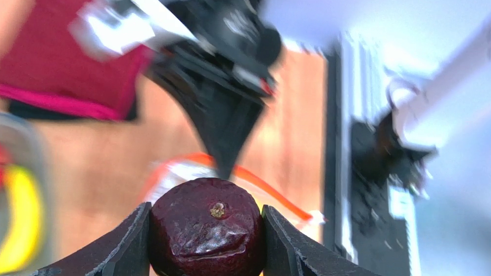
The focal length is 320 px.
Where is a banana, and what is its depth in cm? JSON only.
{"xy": [21, 224], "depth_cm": 41.5}
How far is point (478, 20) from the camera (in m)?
0.61
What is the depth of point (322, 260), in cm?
8.6
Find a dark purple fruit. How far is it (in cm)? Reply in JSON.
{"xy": [208, 249], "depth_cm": 12.0}
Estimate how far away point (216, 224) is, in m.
0.12
